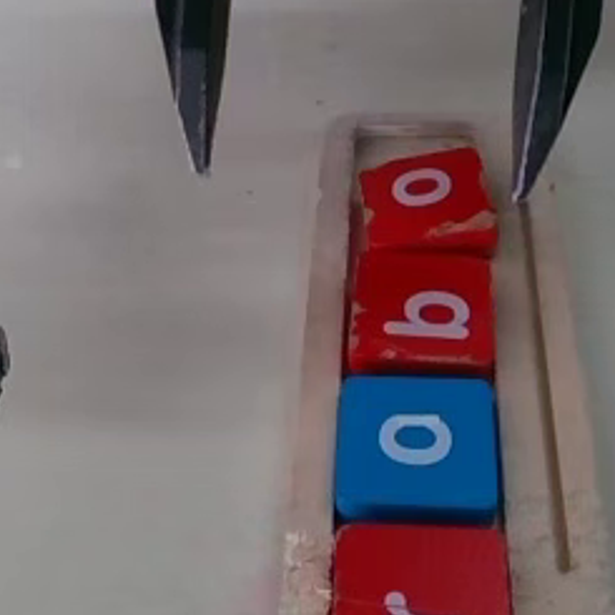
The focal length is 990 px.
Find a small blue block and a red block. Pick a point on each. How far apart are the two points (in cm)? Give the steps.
Small blue block: at (415, 445), depth ≈ 19.6 cm
Red block: at (420, 613), depth ≈ 17.3 cm
Gap in the image plane ≈ 2.6 cm
Depth gap = 19.6 − 17.3 = 2.3 cm
Total distance = √(gap in the image plane² + depth gap²) = √(2.6² + 2.3²) = 3.5 cm
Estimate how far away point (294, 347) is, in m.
0.23
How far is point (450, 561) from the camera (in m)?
0.18
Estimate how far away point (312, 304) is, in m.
0.23
